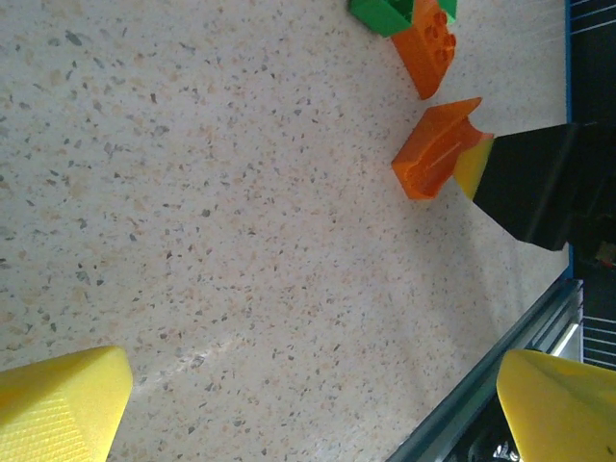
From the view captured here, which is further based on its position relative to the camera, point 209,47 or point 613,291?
point 613,291

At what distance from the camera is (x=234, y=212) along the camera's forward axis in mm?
165

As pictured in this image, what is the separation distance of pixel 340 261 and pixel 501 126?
251mm

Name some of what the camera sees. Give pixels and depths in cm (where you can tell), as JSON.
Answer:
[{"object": "green lego", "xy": [390, 12]}, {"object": "studded orange lego", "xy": [433, 38], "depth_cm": 22.8}]

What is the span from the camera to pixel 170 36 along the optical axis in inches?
5.64

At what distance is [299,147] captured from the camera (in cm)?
18.9

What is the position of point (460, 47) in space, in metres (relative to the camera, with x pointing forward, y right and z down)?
(0.296, 0.122, -0.146)

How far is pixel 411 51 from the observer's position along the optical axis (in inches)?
9.25

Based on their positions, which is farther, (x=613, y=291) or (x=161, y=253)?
(x=613, y=291)

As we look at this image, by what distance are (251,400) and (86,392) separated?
111mm

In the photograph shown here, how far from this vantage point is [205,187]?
0.156m

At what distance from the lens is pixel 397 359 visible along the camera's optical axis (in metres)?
0.256

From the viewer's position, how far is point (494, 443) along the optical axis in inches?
13.58

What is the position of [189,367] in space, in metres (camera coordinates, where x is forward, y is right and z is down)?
(0.154, -0.049, 0.056)

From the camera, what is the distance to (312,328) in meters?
0.200

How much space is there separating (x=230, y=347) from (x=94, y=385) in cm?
9.0

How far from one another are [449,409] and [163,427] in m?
0.252

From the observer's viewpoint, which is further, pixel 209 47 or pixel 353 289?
pixel 353 289
